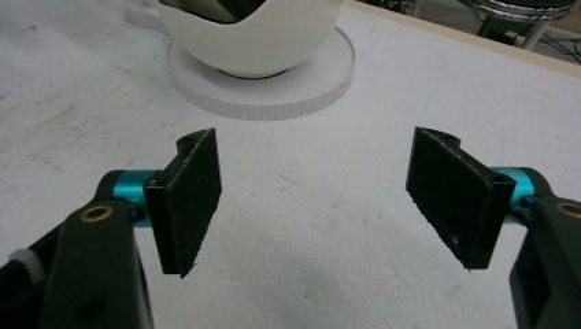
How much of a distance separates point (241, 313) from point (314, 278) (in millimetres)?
39

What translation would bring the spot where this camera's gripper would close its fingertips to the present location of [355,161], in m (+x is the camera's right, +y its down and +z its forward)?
(0.035, -0.009, 0.090)

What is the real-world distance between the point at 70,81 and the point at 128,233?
0.244m

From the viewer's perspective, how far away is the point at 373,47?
302 millimetres

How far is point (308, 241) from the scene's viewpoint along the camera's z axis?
0.535 feet

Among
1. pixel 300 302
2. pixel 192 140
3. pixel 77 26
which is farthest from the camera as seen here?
pixel 77 26

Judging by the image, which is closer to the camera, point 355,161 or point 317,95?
point 355,161

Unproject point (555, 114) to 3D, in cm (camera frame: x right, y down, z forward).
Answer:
(22.1, -4.1, 24.6)

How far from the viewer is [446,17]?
1.845 meters

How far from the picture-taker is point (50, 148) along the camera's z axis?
0.640ft

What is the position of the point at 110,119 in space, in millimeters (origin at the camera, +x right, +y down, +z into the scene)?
(-131, -32, 215)

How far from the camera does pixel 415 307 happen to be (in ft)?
0.472

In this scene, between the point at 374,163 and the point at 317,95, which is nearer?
the point at 374,163

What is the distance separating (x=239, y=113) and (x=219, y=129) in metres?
0.019

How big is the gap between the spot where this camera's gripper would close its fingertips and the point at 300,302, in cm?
6.8

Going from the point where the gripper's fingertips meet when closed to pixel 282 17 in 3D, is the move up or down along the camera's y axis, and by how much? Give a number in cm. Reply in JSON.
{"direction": "up", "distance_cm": 9.1}

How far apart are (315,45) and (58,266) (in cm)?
19.5

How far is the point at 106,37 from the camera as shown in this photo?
0.288m

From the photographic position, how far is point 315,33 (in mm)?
195

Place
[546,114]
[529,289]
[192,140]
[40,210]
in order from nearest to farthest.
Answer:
[529,289], [192,140], [40,210], [546,114]

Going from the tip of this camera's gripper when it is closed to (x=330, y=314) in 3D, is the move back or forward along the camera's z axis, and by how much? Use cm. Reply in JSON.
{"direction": "forward", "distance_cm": 2.8}

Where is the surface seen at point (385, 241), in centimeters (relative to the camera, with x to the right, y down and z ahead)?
(5.3, 4.3, 16.5)

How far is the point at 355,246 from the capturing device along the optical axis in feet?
0.535

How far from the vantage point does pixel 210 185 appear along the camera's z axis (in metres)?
0.104

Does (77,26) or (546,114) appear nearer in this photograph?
(546,114)

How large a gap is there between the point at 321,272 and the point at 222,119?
13.0 centimetres

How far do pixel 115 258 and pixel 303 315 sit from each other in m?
0.106
